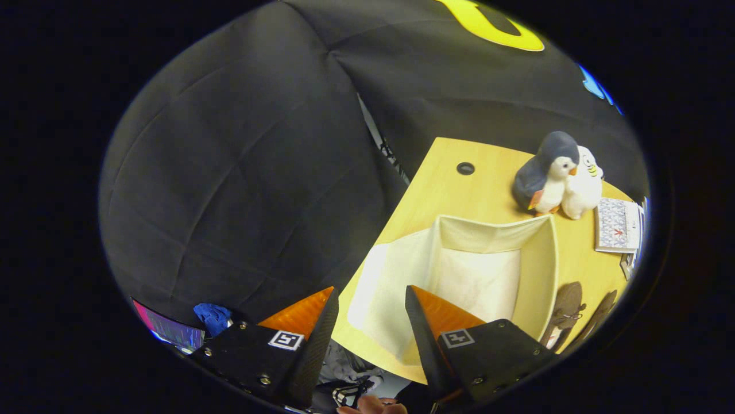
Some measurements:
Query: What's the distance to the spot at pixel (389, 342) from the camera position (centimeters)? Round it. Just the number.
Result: 31
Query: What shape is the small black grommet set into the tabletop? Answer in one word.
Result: Round
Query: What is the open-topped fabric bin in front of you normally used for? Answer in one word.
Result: Storage
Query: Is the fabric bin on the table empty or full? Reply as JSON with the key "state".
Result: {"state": "empty"}
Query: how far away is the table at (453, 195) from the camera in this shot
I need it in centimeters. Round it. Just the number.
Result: 47
